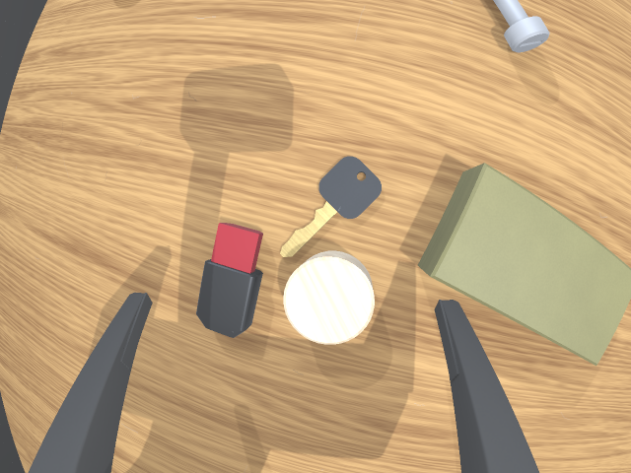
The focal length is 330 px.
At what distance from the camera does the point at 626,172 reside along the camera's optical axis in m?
0.119

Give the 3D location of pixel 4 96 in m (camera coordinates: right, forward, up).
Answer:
(-0.486, 0.306, 0.219)

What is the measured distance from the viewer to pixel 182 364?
160mm

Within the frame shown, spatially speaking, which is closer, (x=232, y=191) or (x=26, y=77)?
(x=232, y=191)

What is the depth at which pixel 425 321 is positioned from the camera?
14.0 centimetres

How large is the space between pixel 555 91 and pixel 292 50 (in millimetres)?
136

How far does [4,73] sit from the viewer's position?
11.39 inches

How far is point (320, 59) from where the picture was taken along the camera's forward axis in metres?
0.139

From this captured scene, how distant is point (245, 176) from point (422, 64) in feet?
0.326

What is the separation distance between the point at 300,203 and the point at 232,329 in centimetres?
6.5

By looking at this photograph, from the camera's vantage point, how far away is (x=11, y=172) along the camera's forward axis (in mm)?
176

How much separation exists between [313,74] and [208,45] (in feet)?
0.202

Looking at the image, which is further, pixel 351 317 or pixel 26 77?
pixel 26 77

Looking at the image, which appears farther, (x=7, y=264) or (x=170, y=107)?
(x=7, y=264)

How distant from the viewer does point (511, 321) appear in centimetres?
13.4

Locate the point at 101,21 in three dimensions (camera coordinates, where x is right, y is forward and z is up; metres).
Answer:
(-0.149, 0.156, 0.150)

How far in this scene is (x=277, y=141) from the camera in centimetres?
14.5
